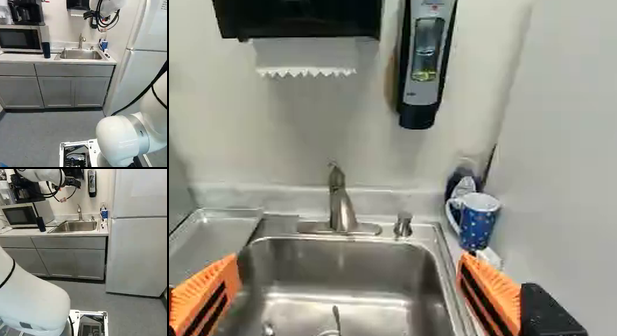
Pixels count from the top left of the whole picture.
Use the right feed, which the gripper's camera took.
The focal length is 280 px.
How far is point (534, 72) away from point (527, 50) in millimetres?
68

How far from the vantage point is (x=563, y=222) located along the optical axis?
0.513m

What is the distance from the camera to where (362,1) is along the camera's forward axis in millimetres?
494

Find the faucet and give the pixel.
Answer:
[341, 203]

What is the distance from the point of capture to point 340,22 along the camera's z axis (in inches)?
19.80

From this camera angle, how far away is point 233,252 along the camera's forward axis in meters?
0.690

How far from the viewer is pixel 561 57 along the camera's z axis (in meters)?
0.566

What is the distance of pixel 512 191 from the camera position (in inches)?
27.34

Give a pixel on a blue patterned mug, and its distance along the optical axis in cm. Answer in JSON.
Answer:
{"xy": [477, 222], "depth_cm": 72.8}

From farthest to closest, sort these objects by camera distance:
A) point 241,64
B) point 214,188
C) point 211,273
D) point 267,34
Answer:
point 214,188
point 241,64
point 267,34
point 211,273

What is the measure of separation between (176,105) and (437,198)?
2.726ft

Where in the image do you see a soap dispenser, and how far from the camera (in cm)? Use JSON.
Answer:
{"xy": [427, 50], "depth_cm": 65.2}

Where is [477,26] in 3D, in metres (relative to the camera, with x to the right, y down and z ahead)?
(0.189, -0.324, 0.723)

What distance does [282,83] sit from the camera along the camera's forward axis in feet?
2.443

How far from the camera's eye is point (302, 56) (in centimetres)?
55.0

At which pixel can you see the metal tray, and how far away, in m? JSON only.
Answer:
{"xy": [200, 244], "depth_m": 0.706}

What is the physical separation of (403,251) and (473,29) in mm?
582

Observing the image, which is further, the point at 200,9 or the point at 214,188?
the point at 214,188

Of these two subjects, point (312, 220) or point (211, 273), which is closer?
point (211, 273)

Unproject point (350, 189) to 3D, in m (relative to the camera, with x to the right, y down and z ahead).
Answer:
(-0.136, 0.070, 0.873)

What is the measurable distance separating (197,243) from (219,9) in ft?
1.995
